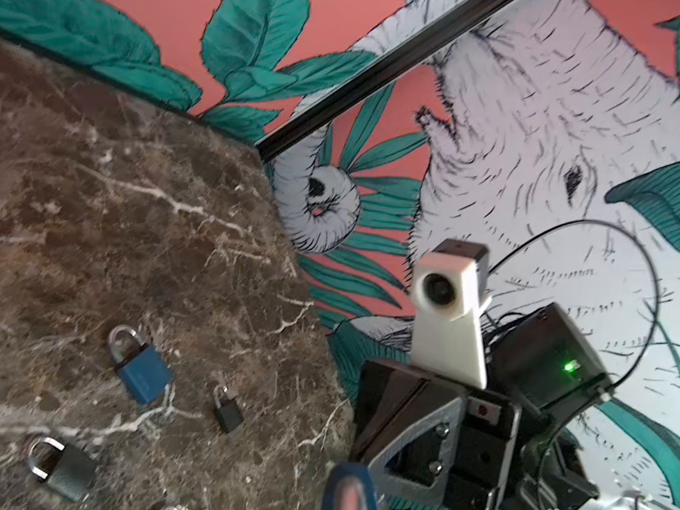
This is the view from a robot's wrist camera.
[request] Where along the depth axis is pixel 204,496, counting from the camera?
A. 112 millimetres
B. 426 millimetres
C. 218 millimetres
D. 57 millimetres
[reply] B
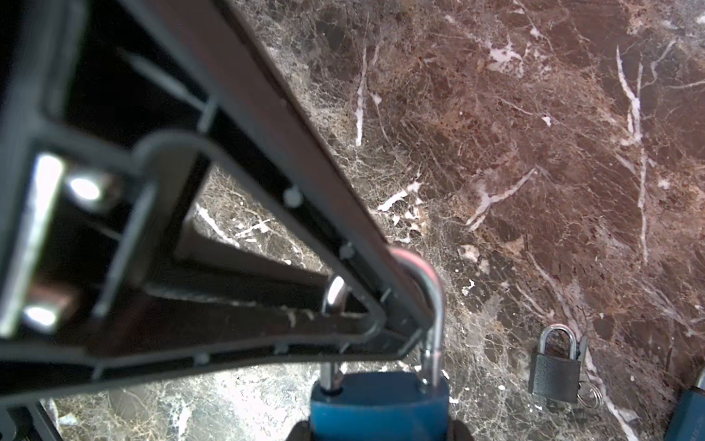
[request] Where along the depth axis is pixel 645,169, counting from the camera?
A. 126 millimetres
B. 249 millimetres
C. 64 millimetres
D. 32 millimetres
[reply] B
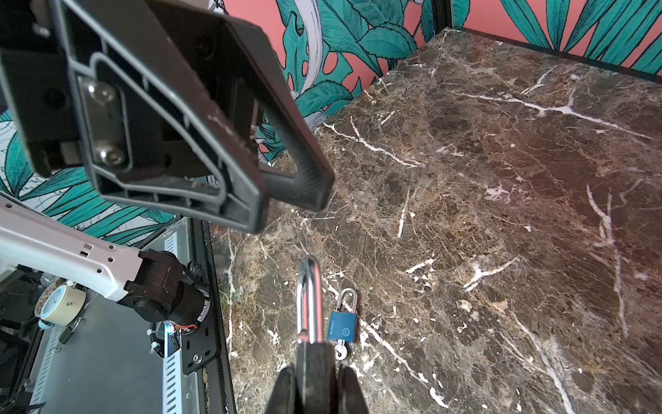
[request] Where along the depth axis is pixel 600,74, counting from the camera?
A. 817 millimetres
B. 450 millimetres
[reply] B
